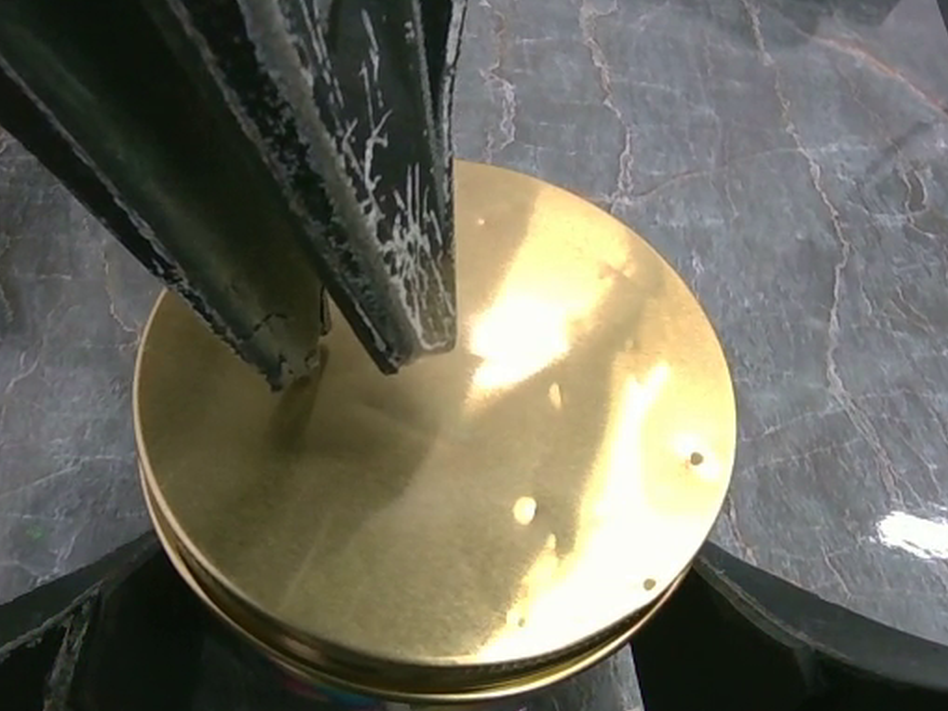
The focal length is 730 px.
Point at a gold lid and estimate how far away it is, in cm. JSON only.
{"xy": [548, 464], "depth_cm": 9.1}
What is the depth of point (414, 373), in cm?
9.6
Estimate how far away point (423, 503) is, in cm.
8.7
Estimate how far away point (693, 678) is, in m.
0.107
